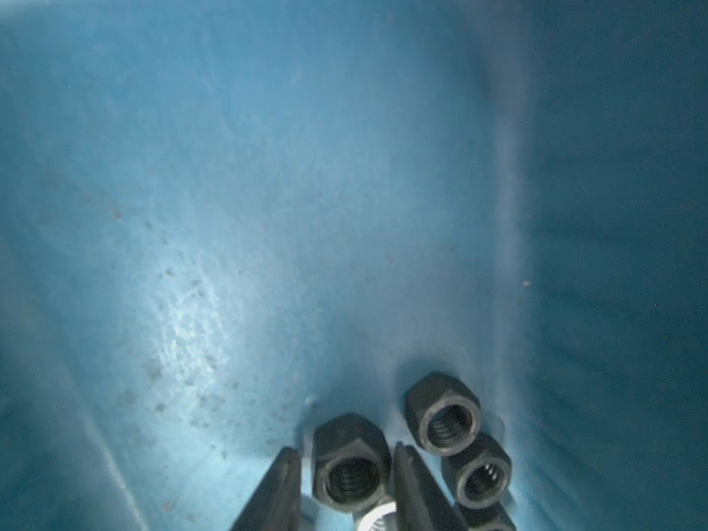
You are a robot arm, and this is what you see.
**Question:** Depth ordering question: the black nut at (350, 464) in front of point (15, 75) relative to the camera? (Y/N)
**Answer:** N

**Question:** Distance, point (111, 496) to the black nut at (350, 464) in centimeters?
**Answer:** 7.7 centimetres

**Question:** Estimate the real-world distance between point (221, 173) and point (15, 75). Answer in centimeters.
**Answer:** 4.3 centimetres

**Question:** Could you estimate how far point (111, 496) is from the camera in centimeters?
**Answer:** 9.0 centimetres

